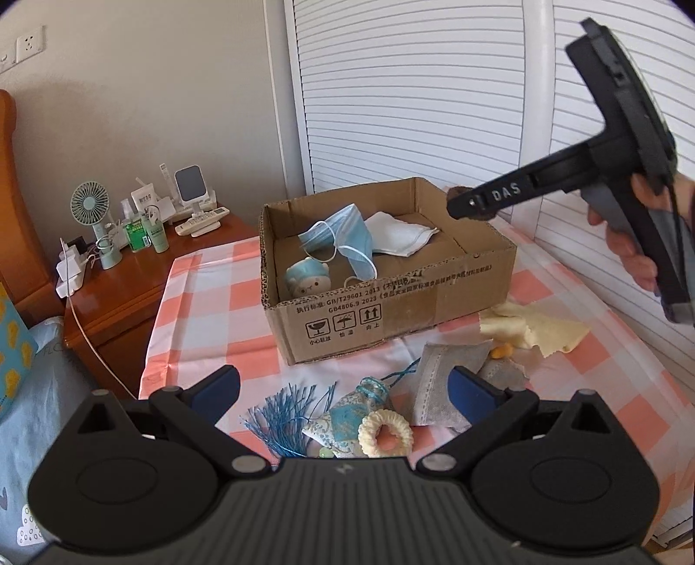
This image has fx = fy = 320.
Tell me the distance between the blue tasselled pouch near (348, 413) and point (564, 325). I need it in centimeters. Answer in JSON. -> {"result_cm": 22.4}
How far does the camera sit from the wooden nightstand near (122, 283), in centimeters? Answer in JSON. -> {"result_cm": 56.1}
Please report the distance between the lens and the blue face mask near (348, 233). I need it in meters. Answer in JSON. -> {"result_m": 0.386}
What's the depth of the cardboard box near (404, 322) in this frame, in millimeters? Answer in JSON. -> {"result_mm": 305}
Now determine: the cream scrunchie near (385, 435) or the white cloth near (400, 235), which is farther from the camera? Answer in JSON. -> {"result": "white cloth"}
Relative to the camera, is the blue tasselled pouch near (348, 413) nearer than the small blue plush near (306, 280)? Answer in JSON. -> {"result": true}
